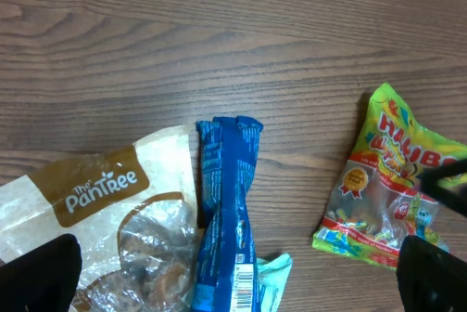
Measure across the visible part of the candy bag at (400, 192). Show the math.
Actual size ≈ 15.3 cm
Edge pixels: (371, 263), (427, 129)
Size in the image = √((427 − 371)² + (263 − 129)²) = 145 px
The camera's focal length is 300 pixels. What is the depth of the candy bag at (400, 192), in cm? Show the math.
Depth = focal length × actual size / size in the image = 300 × 15.3 / 145 = 31.7 cm
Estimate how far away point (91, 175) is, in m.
0.223
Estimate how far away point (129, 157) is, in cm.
23.3
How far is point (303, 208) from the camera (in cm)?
30.4
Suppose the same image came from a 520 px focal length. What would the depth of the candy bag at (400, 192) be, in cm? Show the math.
Depth = focal length × actual size / size in the image = 520 × 15.3 / 145 = 54.9 cm
